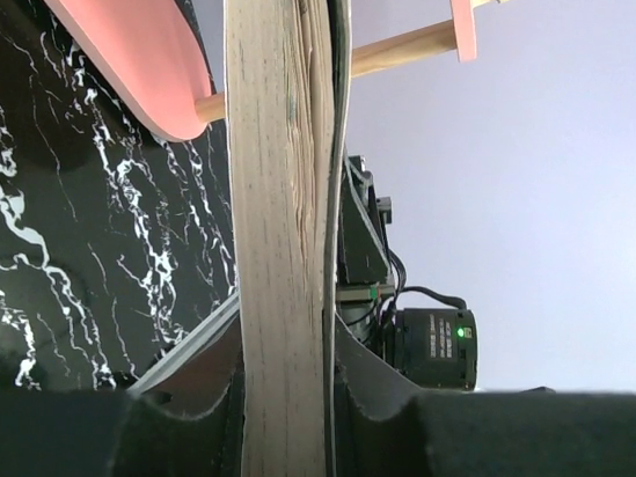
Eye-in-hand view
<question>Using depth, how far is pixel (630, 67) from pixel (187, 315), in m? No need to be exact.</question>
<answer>0.63 m</answer>
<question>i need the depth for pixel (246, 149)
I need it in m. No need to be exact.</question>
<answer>0.09 m</answer>
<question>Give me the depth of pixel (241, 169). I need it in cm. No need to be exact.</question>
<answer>9 cm</answer>
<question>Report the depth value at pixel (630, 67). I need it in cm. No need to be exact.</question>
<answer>59 cm</answer>
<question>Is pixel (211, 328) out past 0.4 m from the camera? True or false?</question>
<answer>true</answer>
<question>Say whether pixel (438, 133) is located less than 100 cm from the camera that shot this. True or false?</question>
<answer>true</answer>
